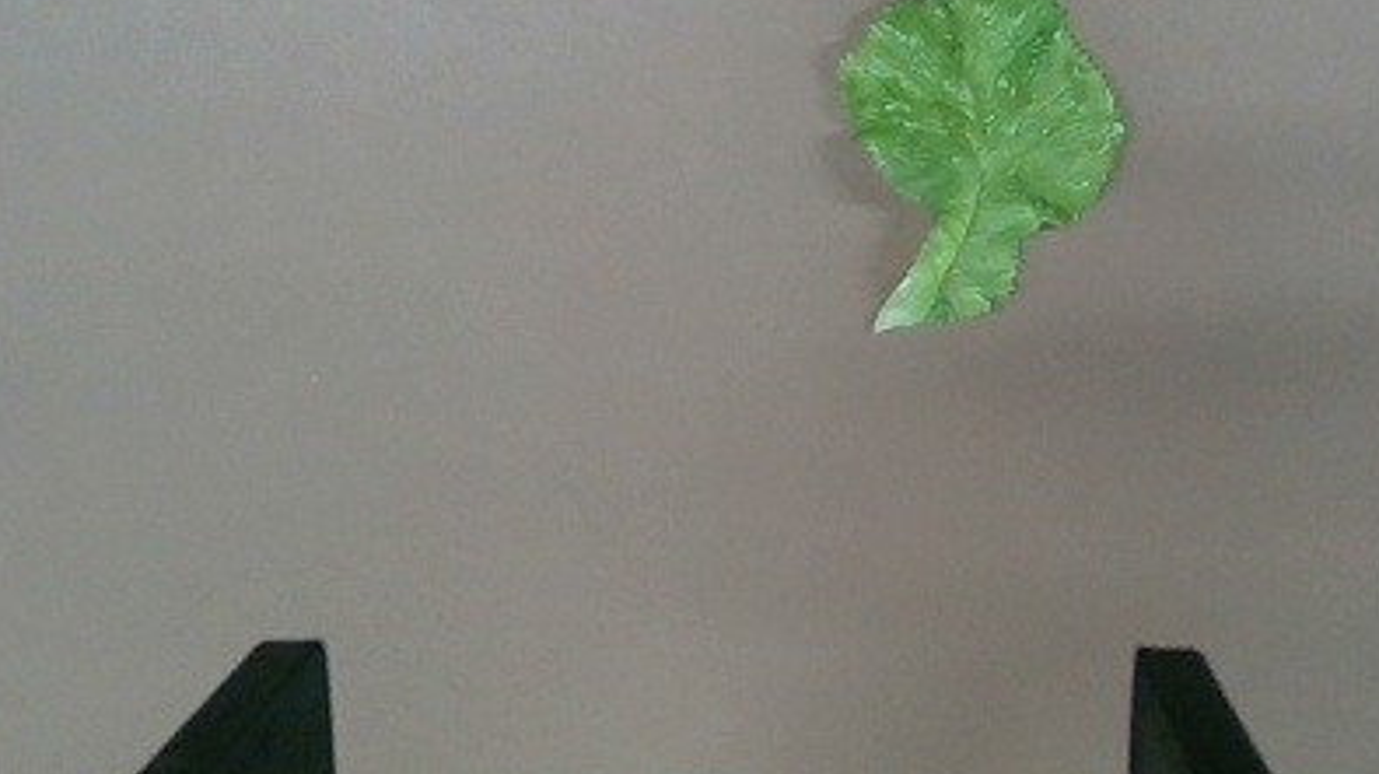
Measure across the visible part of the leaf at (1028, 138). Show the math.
Real size: about 11.3 cm
Edge pixels: (875, 163), (1121, 124)
Size in the image = sqrt((1121 - 875)^2 + (163 - 124)^2) = 249 px
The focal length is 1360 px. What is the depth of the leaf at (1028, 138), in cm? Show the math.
Depth = focal length * real size / size in the image = 1360 * 11.3 / 249 = 61.7 cm
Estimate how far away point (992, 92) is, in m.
0.607
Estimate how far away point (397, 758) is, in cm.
66.7
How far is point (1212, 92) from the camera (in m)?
0.623
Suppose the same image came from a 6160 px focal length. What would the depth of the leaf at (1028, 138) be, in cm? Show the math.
Depth = focal length * real size / size in the image = 6160 * 11.3 / 249 = 279.6 cm
